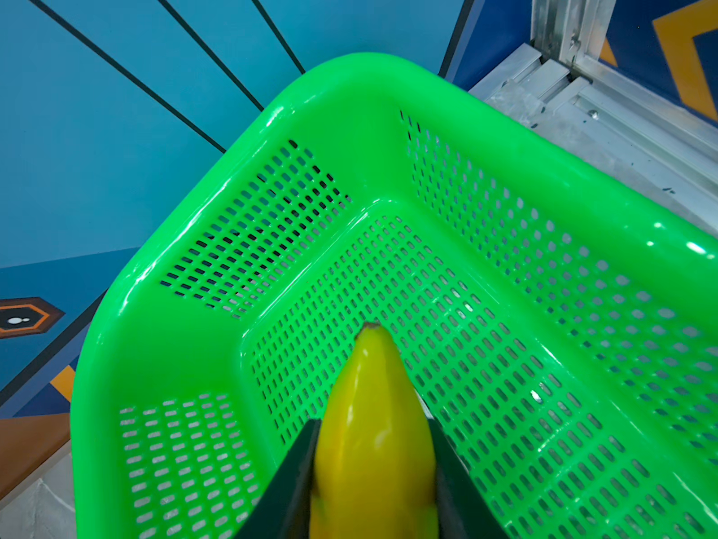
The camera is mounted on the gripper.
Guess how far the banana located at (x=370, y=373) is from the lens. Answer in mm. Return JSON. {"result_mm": 82}
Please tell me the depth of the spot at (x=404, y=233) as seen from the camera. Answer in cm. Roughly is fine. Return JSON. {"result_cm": 23}
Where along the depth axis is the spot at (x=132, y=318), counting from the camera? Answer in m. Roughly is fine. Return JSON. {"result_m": 0.21}
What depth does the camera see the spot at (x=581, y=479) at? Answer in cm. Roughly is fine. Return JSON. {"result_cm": 15}
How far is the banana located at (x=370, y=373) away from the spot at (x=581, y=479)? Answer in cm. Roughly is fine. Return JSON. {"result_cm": 15}
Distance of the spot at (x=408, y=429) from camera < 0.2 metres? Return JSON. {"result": true}
